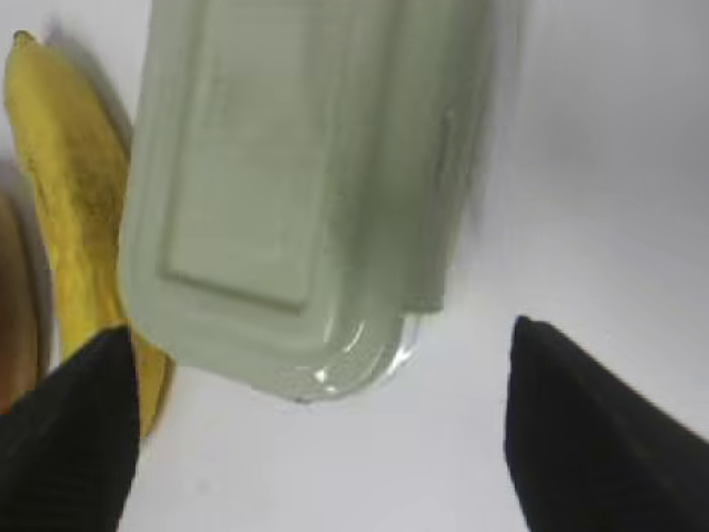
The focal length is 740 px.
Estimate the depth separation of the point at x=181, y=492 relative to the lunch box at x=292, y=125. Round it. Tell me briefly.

Something like 0.10 meters.

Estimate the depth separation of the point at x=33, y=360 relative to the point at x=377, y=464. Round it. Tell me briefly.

Something like 0.06 meters.

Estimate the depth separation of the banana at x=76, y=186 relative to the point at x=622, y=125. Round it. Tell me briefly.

Something like 0.06 meters.

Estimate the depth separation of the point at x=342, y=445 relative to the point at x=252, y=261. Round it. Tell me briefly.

Something like 0.06 meters.

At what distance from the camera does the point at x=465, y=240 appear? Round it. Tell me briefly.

It's roughly 0.23 meters from the lens.

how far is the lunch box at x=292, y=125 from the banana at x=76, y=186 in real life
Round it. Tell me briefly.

Close to 0.11 meters.

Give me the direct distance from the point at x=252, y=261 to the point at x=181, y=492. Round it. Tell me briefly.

Just about 0.13 meters.

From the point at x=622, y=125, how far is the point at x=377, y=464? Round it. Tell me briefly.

Straight line: 0.13 meters.

